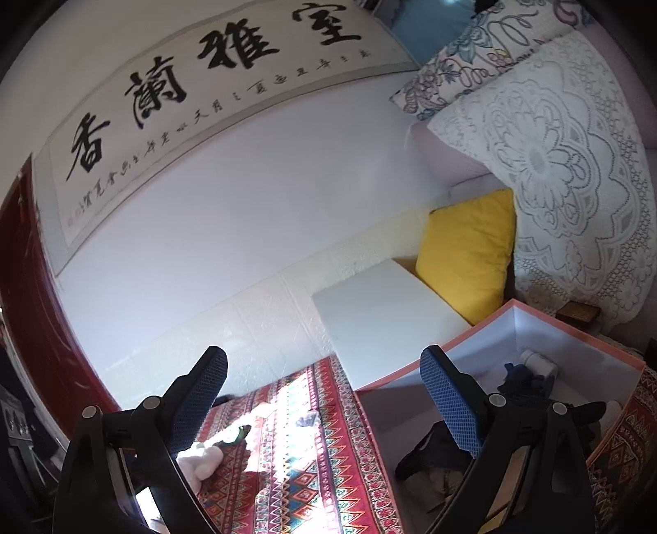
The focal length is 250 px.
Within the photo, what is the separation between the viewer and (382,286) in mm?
763

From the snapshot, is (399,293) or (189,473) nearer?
(189,473)

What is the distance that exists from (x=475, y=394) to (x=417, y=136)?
893 mm

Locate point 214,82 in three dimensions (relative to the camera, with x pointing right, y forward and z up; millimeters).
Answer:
(-427, 703, 775)

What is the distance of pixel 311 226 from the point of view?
82.6 centimetres

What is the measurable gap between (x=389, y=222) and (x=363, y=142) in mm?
307

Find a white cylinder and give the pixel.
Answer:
[538,364]

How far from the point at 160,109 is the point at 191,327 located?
0.885 m

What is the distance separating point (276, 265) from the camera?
83.3 cm

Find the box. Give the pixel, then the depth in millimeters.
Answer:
[484,349], 382 millimeters

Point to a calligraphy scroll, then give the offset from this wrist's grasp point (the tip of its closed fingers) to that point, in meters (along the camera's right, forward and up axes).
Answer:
[213,95], offset (-0.424, 0.584, 0.744)

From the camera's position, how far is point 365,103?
2.549ft

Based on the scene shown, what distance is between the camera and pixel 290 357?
88.8 centimetres

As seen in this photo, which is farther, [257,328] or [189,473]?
[257,328]

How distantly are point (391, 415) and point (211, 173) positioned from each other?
870mm

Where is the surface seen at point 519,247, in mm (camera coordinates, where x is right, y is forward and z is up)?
(501, 498, 81)

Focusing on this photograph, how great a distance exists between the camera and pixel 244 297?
835 millimetres

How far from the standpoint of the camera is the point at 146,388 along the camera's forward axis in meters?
0.833

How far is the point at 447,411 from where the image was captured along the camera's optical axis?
3.15 inches

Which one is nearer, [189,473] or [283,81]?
[189,473]
